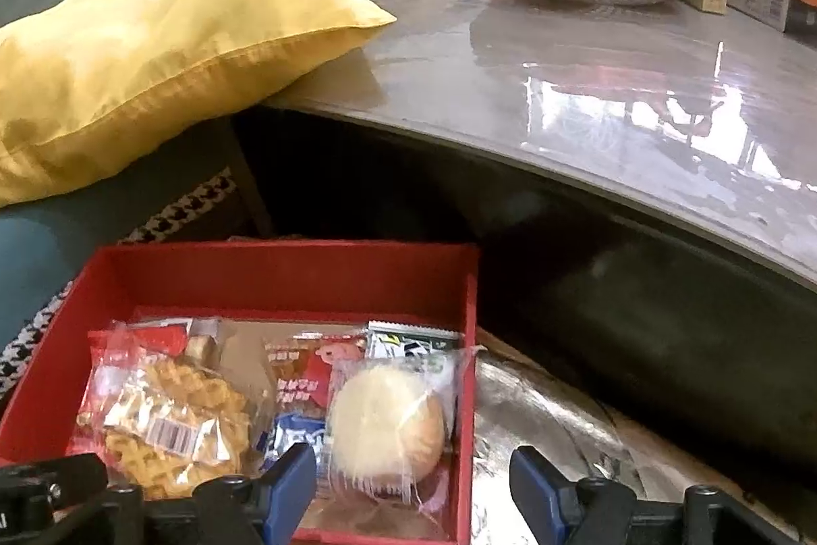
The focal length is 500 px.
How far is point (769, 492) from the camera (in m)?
0.258
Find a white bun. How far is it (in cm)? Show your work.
Position in the image: (386, 422)
Endpoints: (380, 366), (392, 490)
Apparent size = √((392 - 380)² + (490 - 366)²) = 125 px
True size ≈ 6.0 cm
Distance from the camera = focal length · true size / apparent size = 500 · 6.0 / 125 = 24.0 cm
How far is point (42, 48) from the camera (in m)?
0.233
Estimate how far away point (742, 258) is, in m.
0.173
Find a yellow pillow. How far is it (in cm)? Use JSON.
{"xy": [75, 90], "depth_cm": 23.8}
